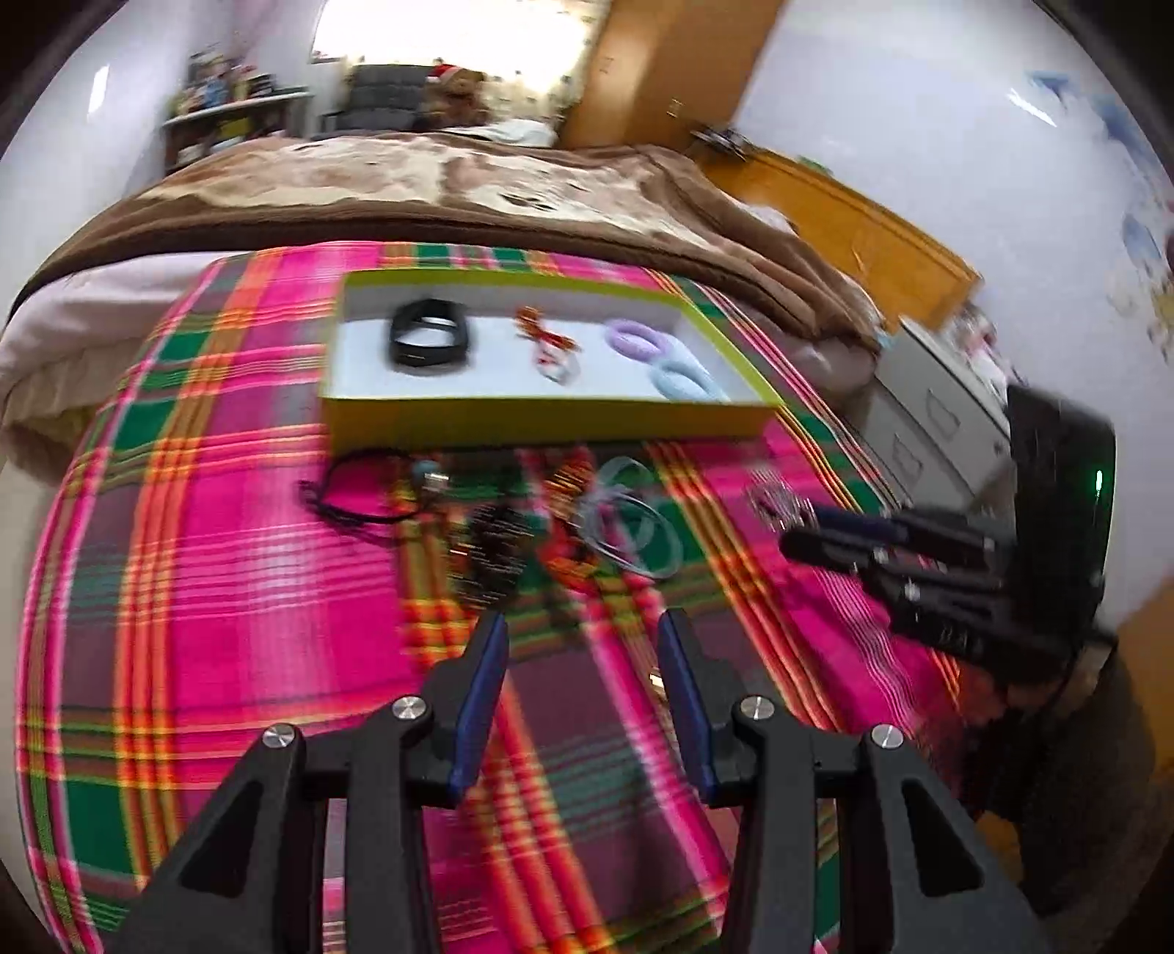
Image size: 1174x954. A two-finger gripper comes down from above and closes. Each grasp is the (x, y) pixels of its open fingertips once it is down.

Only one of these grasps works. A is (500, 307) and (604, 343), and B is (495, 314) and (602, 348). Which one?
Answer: B

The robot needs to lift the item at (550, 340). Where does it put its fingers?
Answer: [[511, 316], [586, 348]]

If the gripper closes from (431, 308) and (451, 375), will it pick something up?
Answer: Yes

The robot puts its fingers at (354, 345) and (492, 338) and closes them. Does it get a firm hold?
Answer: Yes

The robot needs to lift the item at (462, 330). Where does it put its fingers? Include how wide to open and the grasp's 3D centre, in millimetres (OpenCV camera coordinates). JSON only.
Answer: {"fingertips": [[371, 336], [483, 342]], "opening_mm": 73, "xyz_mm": [-96, -105, 258]}

